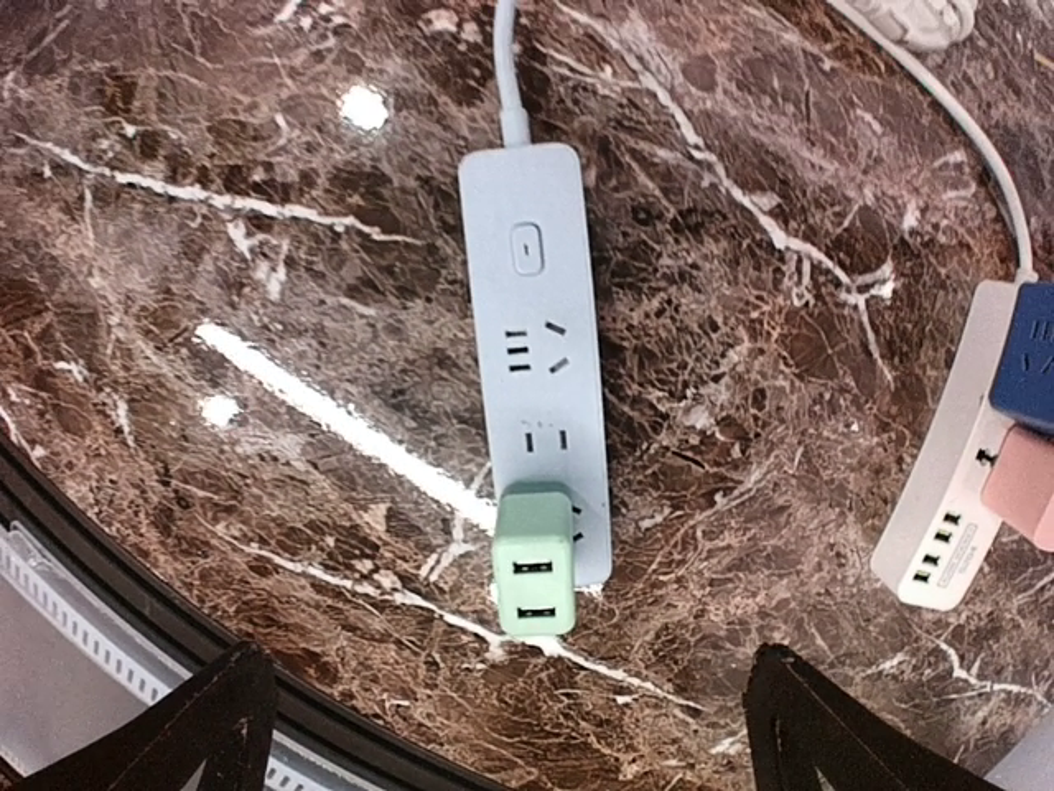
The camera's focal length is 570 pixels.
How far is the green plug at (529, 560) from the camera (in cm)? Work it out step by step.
Real span ≈ 2.5 cm
Edges: (493, 562), (572, 559)
Span in pixels = √((572 − 493)² + (562 − 559)²) = 79 px
Distance = focal length × real span ÷ span in pixels = 570 × 2.5 ÷ 79 = 18.0 cm
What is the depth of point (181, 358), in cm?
24.7
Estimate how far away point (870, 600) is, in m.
0.245
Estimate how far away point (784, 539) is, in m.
0.241
